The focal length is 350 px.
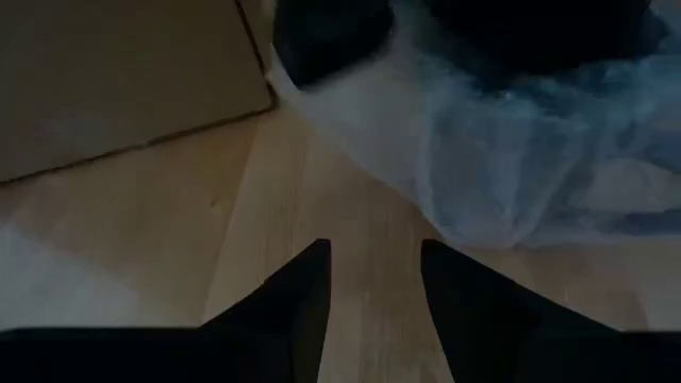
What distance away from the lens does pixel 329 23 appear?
9.4 centimetres

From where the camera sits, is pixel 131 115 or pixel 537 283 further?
pixel 131 115

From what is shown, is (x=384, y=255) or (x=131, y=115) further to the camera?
(x=131, y=115)

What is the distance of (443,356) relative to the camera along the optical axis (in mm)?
159

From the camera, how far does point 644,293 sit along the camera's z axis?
0.163 m

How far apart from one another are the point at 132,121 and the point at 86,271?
0.358 feet

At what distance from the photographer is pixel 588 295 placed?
0.165 metres

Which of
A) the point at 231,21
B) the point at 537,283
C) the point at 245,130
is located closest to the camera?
the point at 537,283

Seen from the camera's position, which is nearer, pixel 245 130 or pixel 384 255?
pixel 384 255

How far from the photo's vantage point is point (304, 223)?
0.211 metres

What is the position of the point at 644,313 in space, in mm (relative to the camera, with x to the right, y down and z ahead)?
(139, 55, 158)

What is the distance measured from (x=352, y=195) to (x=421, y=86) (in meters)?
0.111

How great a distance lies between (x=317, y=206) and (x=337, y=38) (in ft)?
0.435

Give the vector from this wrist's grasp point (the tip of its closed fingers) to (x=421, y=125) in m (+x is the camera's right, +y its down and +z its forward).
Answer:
(0.018, -0.044, 0.013)

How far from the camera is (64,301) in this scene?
0.203 metres

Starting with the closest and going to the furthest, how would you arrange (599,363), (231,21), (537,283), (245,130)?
(599,363) < (537,283) < (231,21) < (245,130)

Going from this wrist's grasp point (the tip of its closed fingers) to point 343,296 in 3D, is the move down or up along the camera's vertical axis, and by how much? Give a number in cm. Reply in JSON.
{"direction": "down", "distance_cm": 3.4}

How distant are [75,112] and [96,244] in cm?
9.3

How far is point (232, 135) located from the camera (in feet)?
0.872

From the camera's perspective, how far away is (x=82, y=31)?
0.198 metres

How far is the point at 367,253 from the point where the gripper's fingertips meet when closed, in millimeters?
86

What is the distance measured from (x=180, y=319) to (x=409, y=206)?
144 millimetres

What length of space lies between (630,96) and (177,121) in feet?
0.876

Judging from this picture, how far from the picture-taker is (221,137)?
0.873 feet

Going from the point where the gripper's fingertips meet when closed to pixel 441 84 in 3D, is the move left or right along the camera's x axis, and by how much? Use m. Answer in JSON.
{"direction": "right", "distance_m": 0.022}

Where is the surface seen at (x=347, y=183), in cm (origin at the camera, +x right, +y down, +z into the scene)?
(0.3, -0.8, 22.4)

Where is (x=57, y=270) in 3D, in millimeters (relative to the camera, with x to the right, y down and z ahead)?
(-181, 48, 217)
